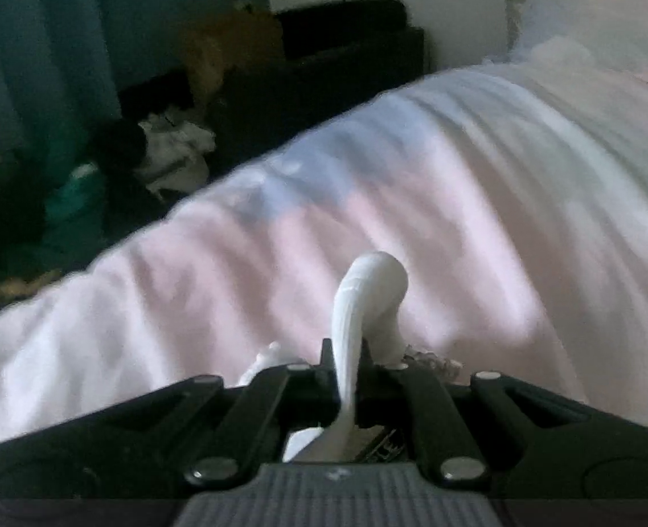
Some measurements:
Question: From this vantage point, how far off is the point at (61, 189)? Roughly is fine.
Answer: 732 mm, roughly.

Question: Depth estimate for the point at (23, 286), please. Roughly is fine.
Answer: I'd estimate 600 mm.

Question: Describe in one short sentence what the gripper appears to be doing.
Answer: The gripper seems to be holding or picking up a white, bent, strap-like item.

Question: Which is farther away in this picture, the point at (536, 122) or the pink sheet at (504, 235)?
Answer: The point at (536, 122) is deeper.

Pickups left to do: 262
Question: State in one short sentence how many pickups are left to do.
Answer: There are 262 pickups left to do.

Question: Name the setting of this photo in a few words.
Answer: a dim bedroom, beside a bed

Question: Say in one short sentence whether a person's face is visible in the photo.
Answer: No, there is no face visible in the photo.

